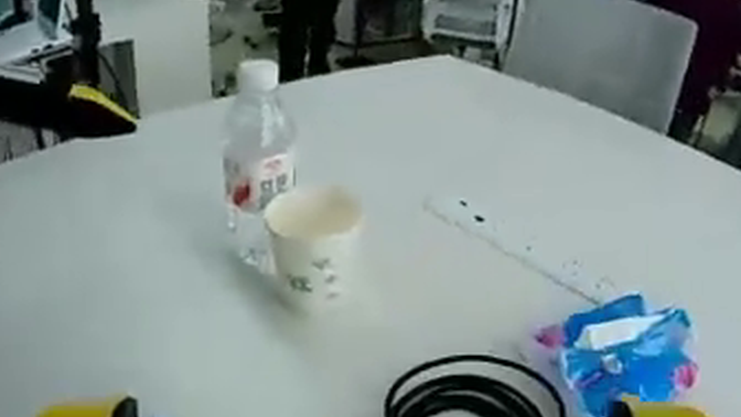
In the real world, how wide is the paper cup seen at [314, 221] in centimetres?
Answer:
Around 6.3 cm across.
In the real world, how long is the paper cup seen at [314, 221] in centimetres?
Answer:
Approximately 9.8 cm.
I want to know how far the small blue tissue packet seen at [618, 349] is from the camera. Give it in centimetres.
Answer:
It's 29.8 cm away.
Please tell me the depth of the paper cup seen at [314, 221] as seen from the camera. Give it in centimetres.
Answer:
35.4 cm.
